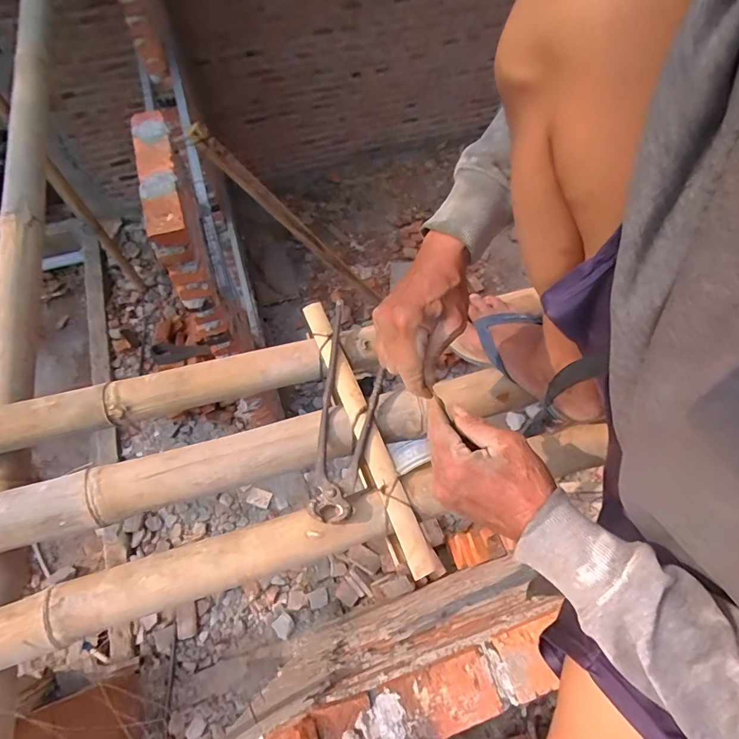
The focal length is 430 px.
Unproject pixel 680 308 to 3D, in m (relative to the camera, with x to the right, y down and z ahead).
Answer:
(0.178, -0.035, 0.247)

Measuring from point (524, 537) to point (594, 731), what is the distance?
17.4 centimetres

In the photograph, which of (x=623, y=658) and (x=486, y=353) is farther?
(x=486, y=353)

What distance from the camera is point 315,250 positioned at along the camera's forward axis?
2.499 m

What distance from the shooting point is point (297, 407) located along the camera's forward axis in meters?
1.135

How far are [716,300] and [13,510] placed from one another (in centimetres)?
69.1

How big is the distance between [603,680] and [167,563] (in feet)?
1.479

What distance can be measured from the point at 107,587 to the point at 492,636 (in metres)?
0.530

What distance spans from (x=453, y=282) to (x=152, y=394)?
442mm

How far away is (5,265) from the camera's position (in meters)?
0.752

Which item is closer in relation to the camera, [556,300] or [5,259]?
[556,300]

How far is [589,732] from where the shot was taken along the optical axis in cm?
35.1

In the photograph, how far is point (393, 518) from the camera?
0.528m

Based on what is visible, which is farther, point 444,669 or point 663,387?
point 444,669

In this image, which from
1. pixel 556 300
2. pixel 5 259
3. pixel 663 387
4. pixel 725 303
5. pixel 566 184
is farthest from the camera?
pixel 5 259

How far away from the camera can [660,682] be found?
277mm

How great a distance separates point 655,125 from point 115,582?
625 mm

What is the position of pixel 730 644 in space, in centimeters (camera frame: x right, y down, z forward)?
(22.3, 17.0, 26.6)

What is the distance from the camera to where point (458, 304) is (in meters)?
0.404

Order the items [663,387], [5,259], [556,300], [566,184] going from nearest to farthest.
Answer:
1. [663,387]
2. [566,184]
3. [556,300]
4. [5,259]

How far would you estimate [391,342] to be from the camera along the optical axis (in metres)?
0.407

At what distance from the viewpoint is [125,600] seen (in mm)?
475

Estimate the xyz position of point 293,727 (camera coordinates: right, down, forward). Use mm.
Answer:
(-98, 460, 554)
